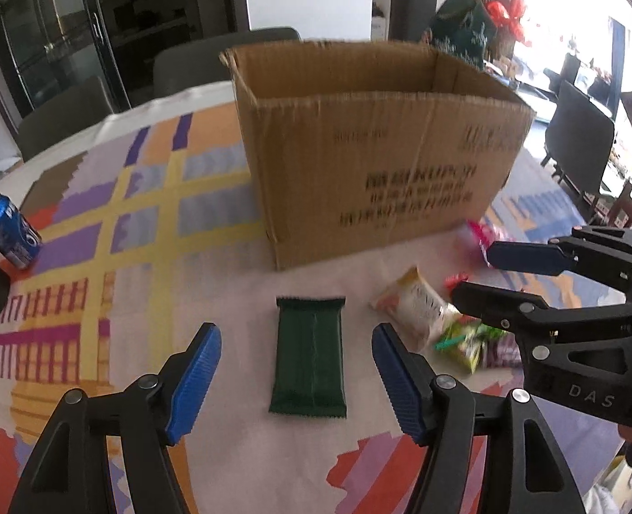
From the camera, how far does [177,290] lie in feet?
0.733

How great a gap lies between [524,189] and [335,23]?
123.5cm

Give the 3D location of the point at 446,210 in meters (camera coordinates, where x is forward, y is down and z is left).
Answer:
(0.230, -0.041, -0.119)

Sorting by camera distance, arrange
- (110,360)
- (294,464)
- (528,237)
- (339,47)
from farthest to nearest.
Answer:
(528,237) → (339,47) → (110,360) → (294,464)

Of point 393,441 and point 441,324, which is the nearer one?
point 393,441

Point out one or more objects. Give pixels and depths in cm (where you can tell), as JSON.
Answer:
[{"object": "can", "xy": [10, 231]}, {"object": "green bar", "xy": [309, 357], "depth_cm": 18.7}, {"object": "tablecloth", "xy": [141, 228], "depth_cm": 26.4}]

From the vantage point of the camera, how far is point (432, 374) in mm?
80

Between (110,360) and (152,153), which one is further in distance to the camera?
(152,153)

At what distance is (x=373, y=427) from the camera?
16.6 centimetres

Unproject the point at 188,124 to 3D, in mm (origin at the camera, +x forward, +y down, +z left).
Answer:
(399, -228, 214)

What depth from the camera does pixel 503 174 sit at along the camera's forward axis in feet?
0.672

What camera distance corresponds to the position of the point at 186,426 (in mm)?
66

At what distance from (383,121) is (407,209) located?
0.090 m

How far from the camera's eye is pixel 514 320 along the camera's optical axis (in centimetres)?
9.6

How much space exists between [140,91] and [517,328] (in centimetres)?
358.9

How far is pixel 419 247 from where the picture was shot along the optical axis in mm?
254

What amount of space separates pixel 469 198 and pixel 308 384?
206 millimetres

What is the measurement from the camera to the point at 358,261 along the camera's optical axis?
0.800 feet
